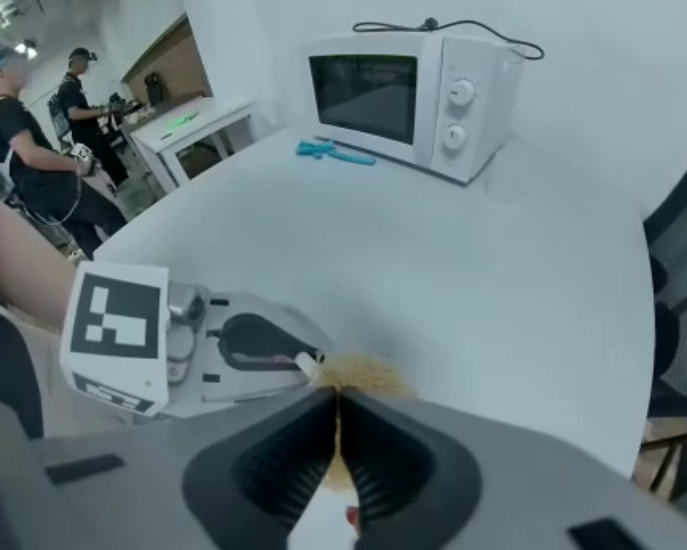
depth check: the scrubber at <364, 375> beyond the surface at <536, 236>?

no

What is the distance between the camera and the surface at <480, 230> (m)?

0.356 metres

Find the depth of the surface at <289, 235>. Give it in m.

0.388 metres

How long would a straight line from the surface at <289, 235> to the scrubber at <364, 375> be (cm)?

31.1 centimetres

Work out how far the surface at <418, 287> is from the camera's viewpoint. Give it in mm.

307 millimetres

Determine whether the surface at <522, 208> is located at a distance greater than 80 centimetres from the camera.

no

